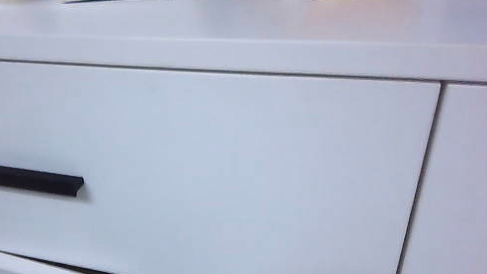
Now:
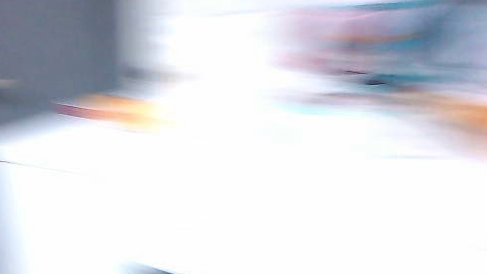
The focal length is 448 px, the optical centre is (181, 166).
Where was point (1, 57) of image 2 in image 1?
out of view
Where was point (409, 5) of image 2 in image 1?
out of view
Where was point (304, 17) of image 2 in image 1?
out of view
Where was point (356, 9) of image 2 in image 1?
out of view
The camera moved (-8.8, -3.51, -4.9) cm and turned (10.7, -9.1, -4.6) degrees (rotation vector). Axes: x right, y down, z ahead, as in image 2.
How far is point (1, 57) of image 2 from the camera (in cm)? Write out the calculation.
Match in image 1: out of view, so can't triangulate
Estimated depth ≈ 91.7 cm
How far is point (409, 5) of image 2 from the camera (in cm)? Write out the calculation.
Match in image 1: out of view, so can't triangulate
Estimated depth ≈ 64.1 cm
